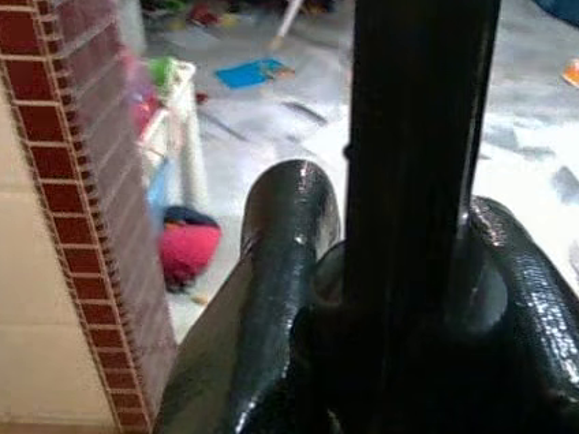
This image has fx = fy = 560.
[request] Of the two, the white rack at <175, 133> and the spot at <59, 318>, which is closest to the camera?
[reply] The spot at <59, 318>
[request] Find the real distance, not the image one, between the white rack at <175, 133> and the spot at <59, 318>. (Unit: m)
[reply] Roughly 0.455 meters
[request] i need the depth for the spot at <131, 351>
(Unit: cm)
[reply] Roughly 83.5 centimeters
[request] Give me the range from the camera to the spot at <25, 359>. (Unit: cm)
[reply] Roughly 87.6 centimeters
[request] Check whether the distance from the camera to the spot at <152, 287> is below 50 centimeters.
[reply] No
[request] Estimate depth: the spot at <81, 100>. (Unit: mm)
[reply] Roughly 616 millimeters
